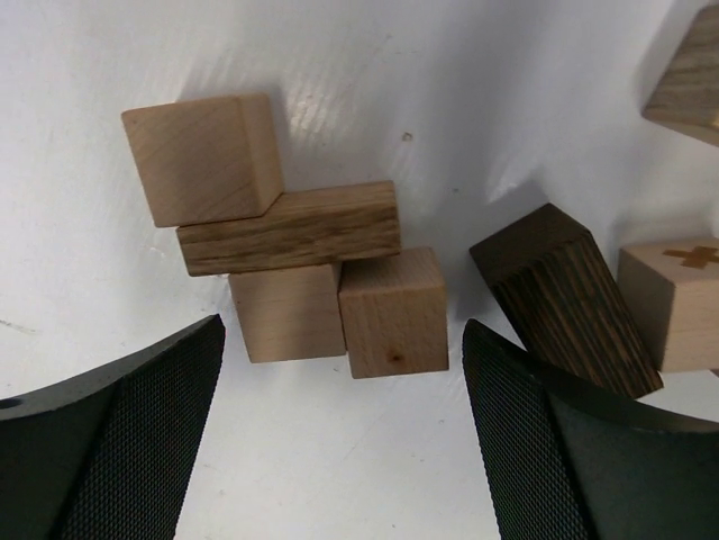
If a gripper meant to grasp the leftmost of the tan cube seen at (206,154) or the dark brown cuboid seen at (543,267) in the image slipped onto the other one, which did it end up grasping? The dark brown cuboid.
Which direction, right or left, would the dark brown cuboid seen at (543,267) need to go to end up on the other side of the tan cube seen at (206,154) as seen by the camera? Left.
